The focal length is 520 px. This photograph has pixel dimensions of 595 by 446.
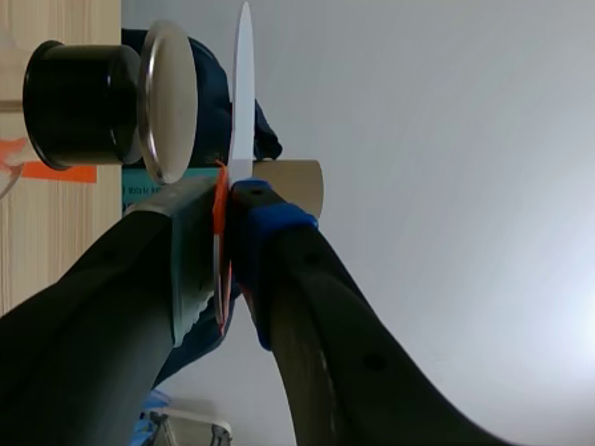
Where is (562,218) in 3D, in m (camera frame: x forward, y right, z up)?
(1.274, 0.637, 0.012)

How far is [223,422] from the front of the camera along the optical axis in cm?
200.7

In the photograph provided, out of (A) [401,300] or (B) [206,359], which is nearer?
(A) [401,300]

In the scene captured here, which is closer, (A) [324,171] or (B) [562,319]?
(A) [324,171]

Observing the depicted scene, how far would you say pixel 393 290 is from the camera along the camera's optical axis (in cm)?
150.4

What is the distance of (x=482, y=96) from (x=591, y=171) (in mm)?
334

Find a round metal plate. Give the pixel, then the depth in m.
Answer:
[170,101], 0.150 m

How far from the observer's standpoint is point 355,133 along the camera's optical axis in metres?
1.125

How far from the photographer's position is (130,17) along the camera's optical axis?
37.52 inches

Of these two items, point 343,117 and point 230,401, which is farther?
point 230,401

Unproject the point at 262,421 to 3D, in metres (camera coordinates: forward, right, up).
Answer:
(2.085, -0.139, -0.775)

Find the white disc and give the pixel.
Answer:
[242,82]

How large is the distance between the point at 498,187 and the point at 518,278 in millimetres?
347

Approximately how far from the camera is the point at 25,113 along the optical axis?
5.50 inches

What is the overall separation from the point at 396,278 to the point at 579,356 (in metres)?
0.729

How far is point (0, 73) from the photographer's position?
14.1 centimetres

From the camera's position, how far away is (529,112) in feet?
3.559

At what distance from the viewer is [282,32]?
3.218ft

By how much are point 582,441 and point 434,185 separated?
1585 mm
